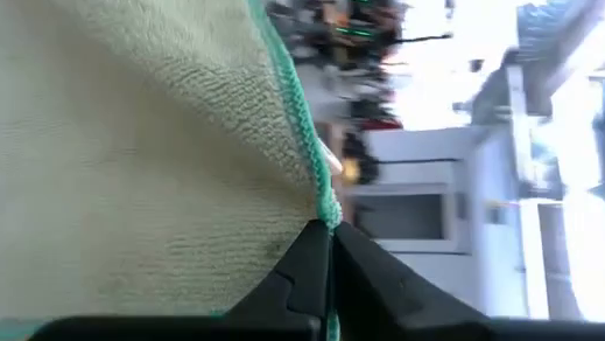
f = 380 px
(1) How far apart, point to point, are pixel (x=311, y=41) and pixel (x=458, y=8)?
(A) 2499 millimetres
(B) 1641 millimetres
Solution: (B)
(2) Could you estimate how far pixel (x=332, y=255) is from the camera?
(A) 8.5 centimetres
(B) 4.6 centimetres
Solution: (A)
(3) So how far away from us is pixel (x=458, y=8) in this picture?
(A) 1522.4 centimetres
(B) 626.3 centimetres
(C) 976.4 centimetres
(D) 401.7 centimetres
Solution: (D)
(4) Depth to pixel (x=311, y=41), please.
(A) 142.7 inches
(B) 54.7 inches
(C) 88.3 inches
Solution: (A)
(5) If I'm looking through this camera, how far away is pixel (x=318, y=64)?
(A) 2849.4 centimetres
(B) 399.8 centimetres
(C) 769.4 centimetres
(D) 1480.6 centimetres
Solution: (B)
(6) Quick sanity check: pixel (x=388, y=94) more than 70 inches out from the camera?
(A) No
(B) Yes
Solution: (B)
